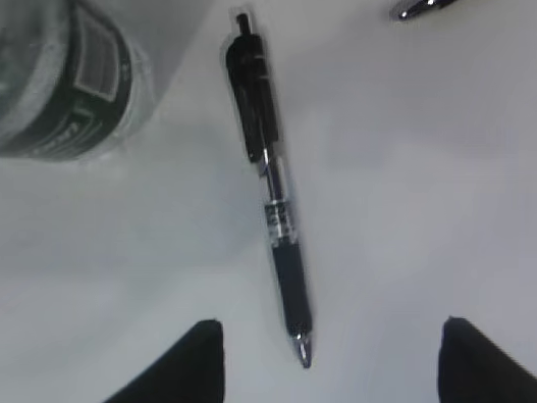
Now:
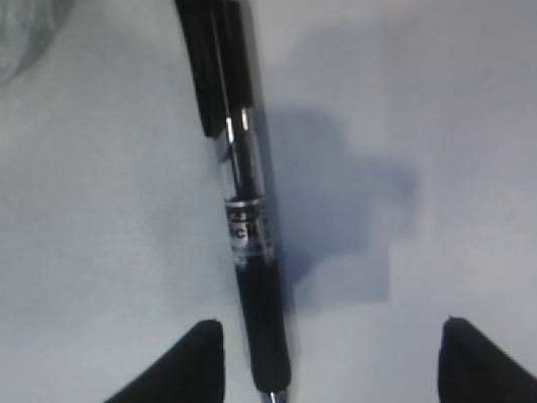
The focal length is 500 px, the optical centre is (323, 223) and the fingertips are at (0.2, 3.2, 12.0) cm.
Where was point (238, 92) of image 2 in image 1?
[269, 131]
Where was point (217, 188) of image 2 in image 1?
[257, 196]
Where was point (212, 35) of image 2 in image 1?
[253, 99]
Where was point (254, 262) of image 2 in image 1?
[283, 241]
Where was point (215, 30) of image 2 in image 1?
[255, 96]
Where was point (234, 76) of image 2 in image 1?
[268, 122]
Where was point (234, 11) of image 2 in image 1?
[266, 84]
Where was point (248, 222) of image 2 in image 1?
[279, 214]
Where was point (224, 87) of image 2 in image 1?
[262, 130]
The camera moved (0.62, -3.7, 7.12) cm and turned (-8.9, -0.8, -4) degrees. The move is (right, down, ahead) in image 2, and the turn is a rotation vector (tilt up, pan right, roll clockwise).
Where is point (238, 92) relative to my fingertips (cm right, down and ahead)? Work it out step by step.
Same point in image 1: (269, 131)
Lens distortion: small
With the camera's turn undone = (269, 131) rotated by (8.9, 0.8, 4) degrees = (284, 44)
Disparity in y = 44 − 92 = -48 px
Pixels from centre = 44 − 223 = -179 px
Depth = (focal length × move down − pixels from centre × move ahead) ÷ disparity = (500 × (-3.7) − (-179) × 7.12) ÷ (-48) = (-1850 − (-1274.48)) ÷ (-48) = -575.52 ÷ (-48) = 12.0 cm
Right of the camera = (x − centre x) × depth ÷ focal length = (238 − 323) × 12.0 ÷ 500 = -2.0 cm
Down from the camera = (y − centre y) × depth ÷ focal length = (92 − 223) × 12.0 ÷ 500 = -3.1 cm
From the fingertips = (right, down, depth) − fingertips = (-2.0, -3.1, 12.0) − (0.2, 3.2, 12.0) = (-2.2, -6.3, 0.0) cm
Would closing now pinch that exact spot? no
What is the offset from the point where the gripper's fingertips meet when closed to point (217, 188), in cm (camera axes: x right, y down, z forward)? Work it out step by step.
Same point in image 1: (257, 196)
Lens distortion: small
With the camera's turn undone = (257, 196) rotated by (8.9, 0.8, 4) degrees = (268, 113)
Disparity in y = 113 − 188 = -75 px
Pixels from centre = 113 − 223 = -110 px
Depth = (focal length × move down − pixels from centre × move ahead) ÷ disparity = (500 × (-3.7) − (-110) × 7.12) ÷ (-75) = (-1850 − (-783.2)) ÷ (-75) = -1066.8 ÷ (-75) = 14.2 cm
Right of the camera = (x − centre x) × depth ÷ focal length = (217 − 323) × 14.2 ÷ 500 = -3.0 cm
Down from the camera = (y − centre y) × depth ÷ focal length = (188 − 223) × 14.2 ÷ 500 = -1.0 cm
From the fingertips = (right, down, depth) − fingertips = (-3.0, -1.0, 14.2) − (0.2, 3.2, 12.0) = (-3.2, -4.2, 2.2) cm
Would closing now pinch that exact spot? no
